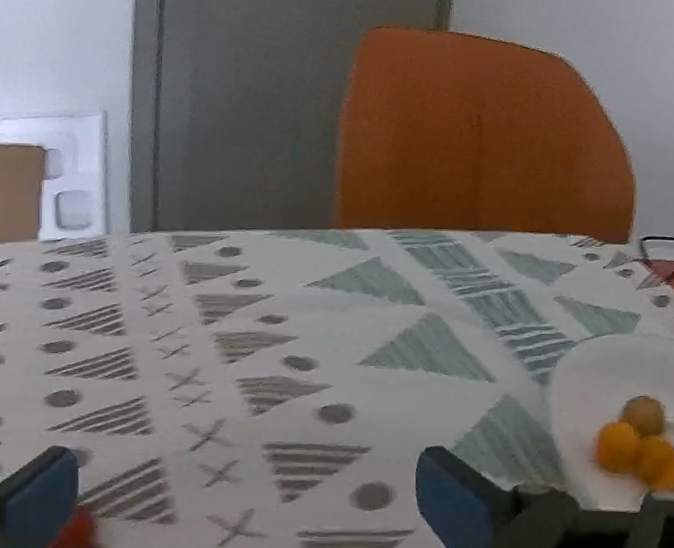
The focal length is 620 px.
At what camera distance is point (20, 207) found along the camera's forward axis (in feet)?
4.660

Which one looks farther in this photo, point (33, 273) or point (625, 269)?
point (625, 269)

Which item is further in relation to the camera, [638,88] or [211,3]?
[211,3]

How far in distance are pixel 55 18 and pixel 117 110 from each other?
0.967 feet

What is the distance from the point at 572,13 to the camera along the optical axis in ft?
3.959

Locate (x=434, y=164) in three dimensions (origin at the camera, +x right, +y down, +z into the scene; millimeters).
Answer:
(122, -134, 745)

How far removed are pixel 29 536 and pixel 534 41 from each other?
148.0 centimetres

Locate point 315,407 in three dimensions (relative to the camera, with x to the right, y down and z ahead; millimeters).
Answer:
(-9, 64, 289)

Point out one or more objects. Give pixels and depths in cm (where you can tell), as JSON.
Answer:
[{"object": "small red fruit", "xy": [75, 533]}, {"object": "plate", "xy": [662, 374], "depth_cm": 32.9}, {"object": "orange chair", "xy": [484, 139], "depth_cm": 80.2}]

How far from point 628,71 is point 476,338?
97.7 centimetres

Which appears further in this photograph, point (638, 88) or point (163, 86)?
point (163, 86)

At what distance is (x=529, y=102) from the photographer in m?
0.803

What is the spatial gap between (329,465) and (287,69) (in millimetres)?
1456

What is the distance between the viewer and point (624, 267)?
0.510 meters

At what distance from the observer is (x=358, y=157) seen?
0.663 metres

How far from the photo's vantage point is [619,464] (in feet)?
0.895

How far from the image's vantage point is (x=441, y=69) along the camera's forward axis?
2.459 feet

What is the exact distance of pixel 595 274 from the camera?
50.1cm
